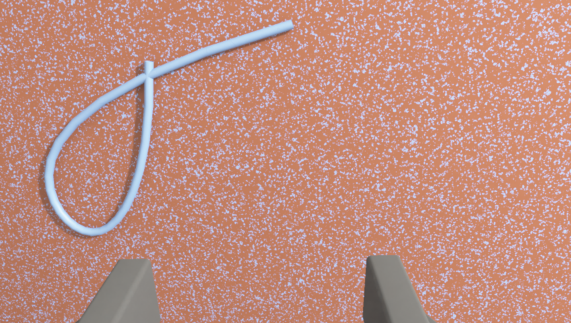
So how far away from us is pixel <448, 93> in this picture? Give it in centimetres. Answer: 22.6
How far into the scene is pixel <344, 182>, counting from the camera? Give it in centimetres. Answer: 24.7
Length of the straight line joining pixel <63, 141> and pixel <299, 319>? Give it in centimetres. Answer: 20.0
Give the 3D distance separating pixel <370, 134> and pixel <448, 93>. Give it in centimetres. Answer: 4.9
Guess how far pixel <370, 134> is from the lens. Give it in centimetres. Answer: 23.7
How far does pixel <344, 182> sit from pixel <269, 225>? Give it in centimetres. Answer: 5.8
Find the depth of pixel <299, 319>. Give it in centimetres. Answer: 28.1
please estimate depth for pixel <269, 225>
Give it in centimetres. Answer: 26.1
